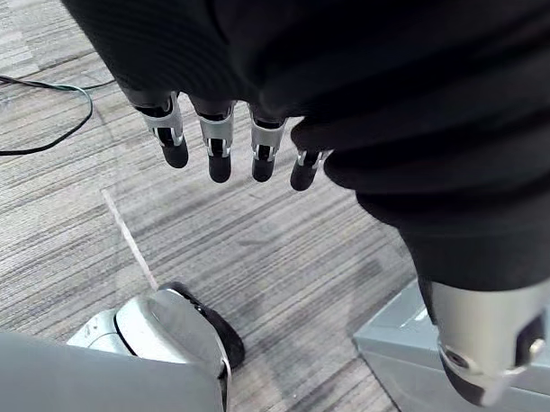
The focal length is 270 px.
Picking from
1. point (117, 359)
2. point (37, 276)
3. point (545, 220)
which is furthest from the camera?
point (37, 276)

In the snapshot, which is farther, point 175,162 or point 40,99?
point 40,99

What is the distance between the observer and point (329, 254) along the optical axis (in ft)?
1.719

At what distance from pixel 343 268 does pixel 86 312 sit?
446 mm

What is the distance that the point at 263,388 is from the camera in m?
0.441

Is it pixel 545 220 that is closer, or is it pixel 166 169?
pixel 545 220

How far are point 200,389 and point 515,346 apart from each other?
0.190 meters

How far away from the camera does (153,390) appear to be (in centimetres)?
15.8

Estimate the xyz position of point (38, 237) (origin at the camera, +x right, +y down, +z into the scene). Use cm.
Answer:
(-40.6, 5.4, 47.2)

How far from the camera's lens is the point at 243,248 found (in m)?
0.510

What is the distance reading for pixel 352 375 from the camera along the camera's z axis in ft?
1.513

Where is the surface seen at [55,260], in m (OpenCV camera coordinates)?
(-0.370, 0.092, 0.463)

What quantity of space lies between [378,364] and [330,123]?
1.627 ft

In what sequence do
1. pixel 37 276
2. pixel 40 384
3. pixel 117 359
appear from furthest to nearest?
pixel 37 276 > pixel 117 359 > pixel 40 384

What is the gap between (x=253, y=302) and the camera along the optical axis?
481mm

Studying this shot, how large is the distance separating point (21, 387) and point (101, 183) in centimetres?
48.2

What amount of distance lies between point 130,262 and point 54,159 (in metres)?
0.249

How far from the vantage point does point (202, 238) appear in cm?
50.6

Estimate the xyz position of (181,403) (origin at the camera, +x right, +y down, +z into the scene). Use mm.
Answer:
(-59, 125, 171)

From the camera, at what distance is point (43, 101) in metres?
0.551

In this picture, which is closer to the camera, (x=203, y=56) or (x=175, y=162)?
(x=203, y=56)

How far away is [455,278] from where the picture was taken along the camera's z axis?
7.3cm

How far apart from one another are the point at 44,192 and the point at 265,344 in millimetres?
479
